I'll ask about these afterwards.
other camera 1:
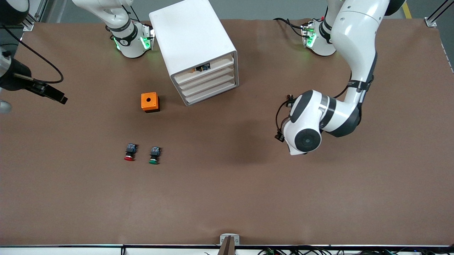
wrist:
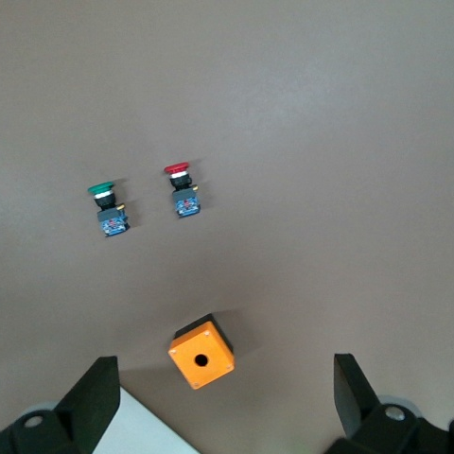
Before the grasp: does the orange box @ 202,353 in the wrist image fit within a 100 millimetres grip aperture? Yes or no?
yes
